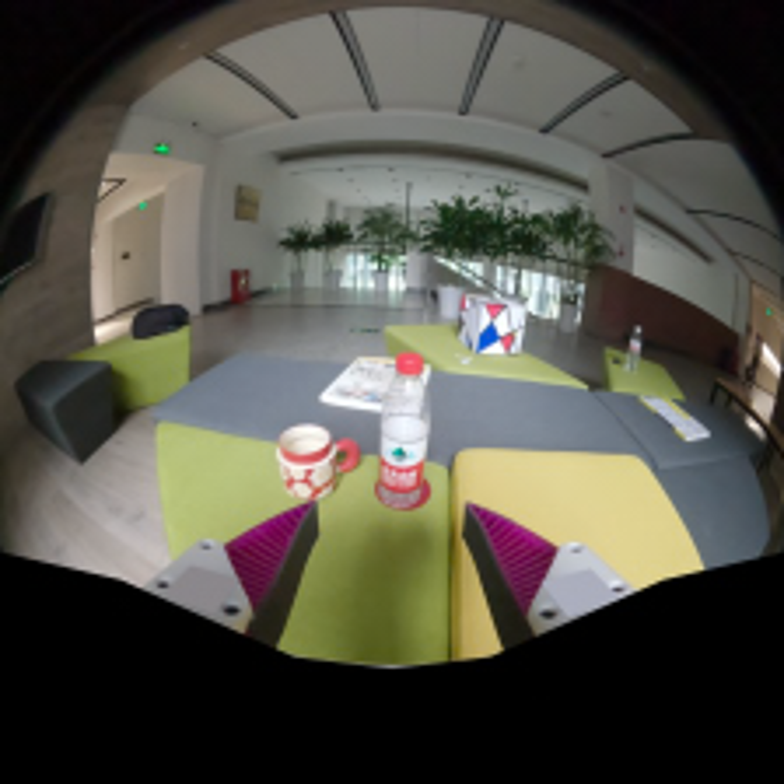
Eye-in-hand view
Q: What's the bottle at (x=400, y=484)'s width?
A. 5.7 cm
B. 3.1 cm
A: A
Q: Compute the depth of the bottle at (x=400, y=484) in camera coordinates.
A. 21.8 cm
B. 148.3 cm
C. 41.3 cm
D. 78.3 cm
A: C
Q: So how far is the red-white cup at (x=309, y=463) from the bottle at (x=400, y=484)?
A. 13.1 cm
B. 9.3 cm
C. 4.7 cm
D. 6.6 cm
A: A
